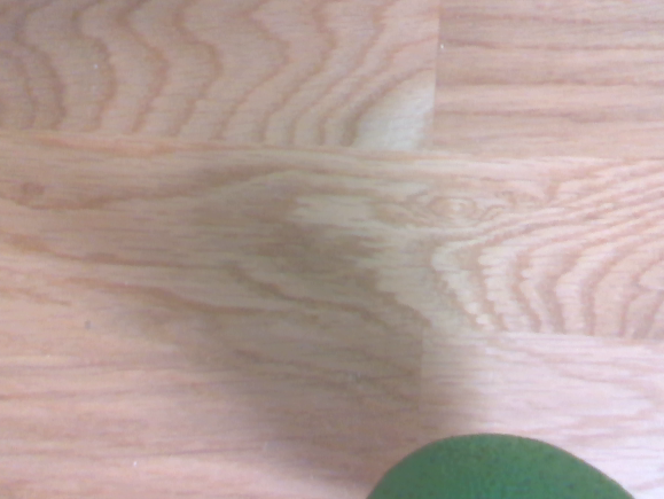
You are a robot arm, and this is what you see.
### More than 37 centimeters between the camera and pixel (561,15)?
No.

### What's the depth to pixel (544,117)?
19.6 centimeters.

### Give me the depth of pixel (103,425).
20.2 centimeters.

### Pixel (333,177) — depth?
19.8 centimeters.

### Measure pixel (561,290) to pixel (561,15), straight line.
7.7 centimeters.

### From this vantage point, how far off is pixel (470,146)?
19.7 centimeters.

